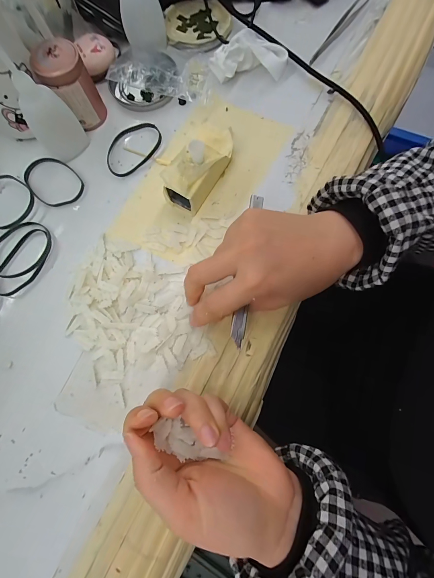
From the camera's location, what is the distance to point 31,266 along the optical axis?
0.271 meters

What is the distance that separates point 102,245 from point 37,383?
0.458 feet

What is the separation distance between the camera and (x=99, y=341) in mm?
252

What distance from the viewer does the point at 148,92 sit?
31.4 cm

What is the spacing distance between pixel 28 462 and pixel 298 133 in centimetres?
40.6

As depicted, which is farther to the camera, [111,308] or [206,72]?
[206,72]

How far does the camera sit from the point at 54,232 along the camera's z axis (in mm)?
284

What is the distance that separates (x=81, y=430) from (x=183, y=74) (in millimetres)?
372

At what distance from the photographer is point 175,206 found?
28.5 cm

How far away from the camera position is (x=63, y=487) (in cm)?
23.1

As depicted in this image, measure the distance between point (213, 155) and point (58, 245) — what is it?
17.8 cm

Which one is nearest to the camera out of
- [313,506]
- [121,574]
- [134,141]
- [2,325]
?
[313,506]

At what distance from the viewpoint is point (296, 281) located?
0.655 ft

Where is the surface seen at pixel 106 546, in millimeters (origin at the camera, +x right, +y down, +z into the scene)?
(-86, 201, 217)

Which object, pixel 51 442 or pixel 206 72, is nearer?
pixel 51 442

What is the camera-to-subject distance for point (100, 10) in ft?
1.119

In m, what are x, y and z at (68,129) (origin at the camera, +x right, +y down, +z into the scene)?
(-0.152, -0.163, 0.284)

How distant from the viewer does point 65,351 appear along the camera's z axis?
25.4cm

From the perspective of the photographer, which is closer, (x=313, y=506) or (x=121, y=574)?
(x=313, y=506)

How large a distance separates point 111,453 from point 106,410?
1.36 inches

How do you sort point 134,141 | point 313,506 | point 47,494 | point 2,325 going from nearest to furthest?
point 313,506
point 47,494
point 2,325
point 134,141

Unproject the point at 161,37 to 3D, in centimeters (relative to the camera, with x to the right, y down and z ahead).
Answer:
(-6.5, -29.6, 32.7)

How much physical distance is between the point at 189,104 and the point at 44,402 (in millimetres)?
332
